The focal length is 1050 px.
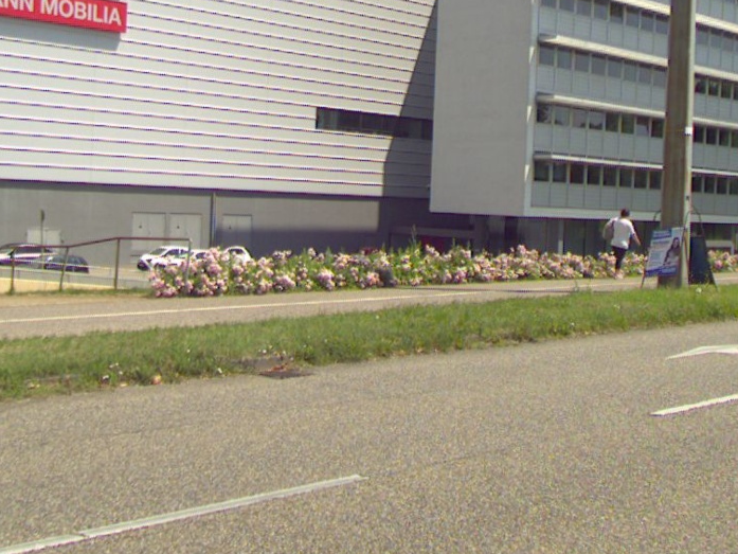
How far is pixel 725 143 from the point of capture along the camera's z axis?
7865cm

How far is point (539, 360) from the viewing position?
1091 cm

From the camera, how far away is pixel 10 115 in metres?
57.4

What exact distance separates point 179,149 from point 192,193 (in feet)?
9.62

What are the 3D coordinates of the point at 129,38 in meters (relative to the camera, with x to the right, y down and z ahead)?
(-14.61, -13.99, 62.44)

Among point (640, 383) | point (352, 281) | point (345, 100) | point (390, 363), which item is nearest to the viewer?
point (640, 383)

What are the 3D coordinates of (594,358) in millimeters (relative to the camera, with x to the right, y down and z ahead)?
(2336, 803, 11371)

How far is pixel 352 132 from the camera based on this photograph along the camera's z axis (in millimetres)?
75934

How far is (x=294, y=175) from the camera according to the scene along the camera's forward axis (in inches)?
2852

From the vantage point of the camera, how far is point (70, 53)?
59.8 m

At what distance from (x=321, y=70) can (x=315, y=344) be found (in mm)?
64585

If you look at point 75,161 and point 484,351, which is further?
point 75,161

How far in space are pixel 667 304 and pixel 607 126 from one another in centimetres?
5478

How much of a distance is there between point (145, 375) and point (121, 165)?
183 ft

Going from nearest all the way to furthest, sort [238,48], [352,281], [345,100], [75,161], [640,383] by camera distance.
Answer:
[640,383] → [352,281] → [75,161] → [238,48] → [345,100]

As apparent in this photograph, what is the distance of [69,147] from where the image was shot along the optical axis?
198ft

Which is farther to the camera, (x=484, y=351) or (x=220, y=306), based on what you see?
(x=220, y=306)

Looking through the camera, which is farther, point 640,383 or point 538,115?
point 538,115

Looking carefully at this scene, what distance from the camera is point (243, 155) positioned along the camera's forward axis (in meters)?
69.2

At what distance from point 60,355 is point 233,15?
61567 mm

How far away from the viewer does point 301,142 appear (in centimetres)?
7264

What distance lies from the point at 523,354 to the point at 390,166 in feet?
223

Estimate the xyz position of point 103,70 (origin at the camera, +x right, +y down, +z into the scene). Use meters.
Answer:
(-15.99, -11.89, 61.36)
